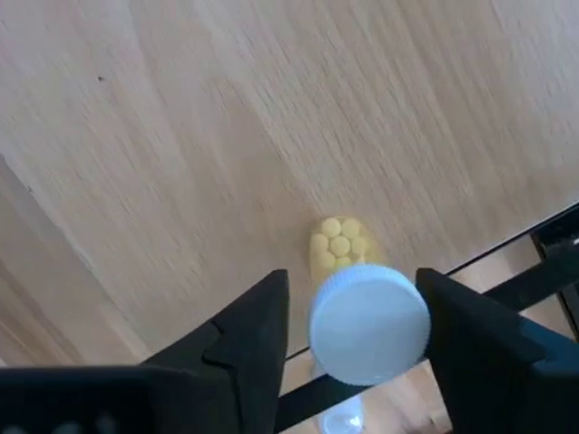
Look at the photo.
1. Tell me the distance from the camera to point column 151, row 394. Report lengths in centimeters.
Roughly 4 centimeters.
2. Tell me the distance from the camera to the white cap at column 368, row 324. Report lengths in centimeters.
Roughly 8 centimeters.
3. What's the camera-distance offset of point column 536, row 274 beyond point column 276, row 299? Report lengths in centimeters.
Roughly 2 centimeters.
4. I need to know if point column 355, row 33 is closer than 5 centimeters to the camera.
Nope.
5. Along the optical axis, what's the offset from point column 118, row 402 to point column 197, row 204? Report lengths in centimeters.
Roughly 10 centimeters.
